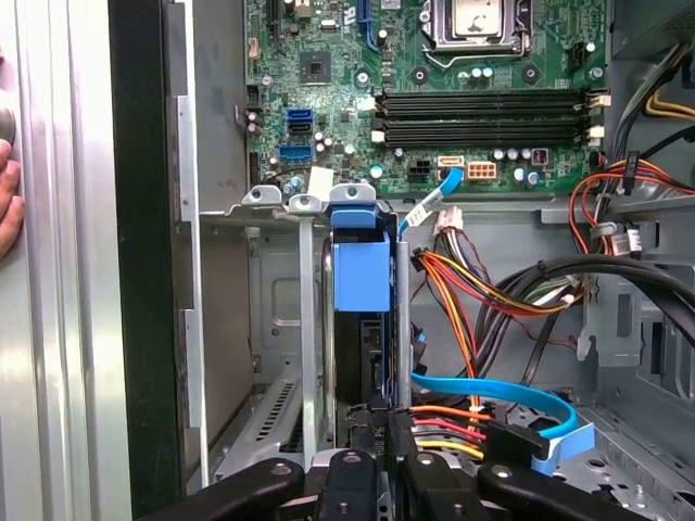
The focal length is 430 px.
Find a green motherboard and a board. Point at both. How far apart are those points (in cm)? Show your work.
Green motherboard: at (384, 92), depth ~ 29.2 cm
Board: at (278, 71), depth ~ 29.8 cm
Offset across the image ~ 7.6 cm
Depth offset = 29.8 - 29.2 = 0.6 cm
Straight-line distance = sqrt(offset across the image**2 + depth offset**2) = sqrt(7.6**2 + 0.6**2) = 7.6 cm
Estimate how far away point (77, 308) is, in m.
0.335
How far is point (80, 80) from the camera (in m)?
0.324
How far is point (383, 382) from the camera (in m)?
0.173
